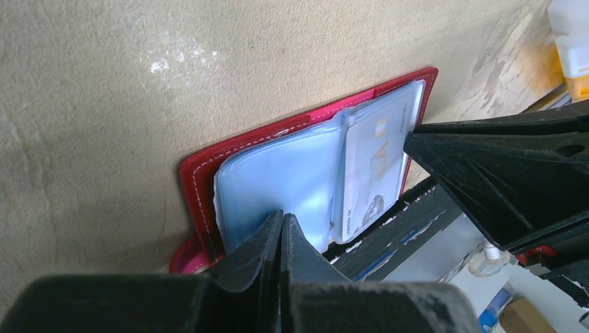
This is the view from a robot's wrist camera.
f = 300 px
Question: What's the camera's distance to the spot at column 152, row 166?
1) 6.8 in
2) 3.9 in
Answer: 2)

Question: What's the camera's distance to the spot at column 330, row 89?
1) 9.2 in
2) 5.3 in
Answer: 2)

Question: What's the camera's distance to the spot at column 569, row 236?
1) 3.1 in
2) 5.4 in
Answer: 2)

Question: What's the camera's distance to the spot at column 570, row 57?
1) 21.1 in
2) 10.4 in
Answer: 2)

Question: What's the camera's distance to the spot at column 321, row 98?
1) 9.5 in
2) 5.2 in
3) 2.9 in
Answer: 2)

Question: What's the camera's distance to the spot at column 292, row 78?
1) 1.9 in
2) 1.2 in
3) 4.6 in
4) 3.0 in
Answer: 3)

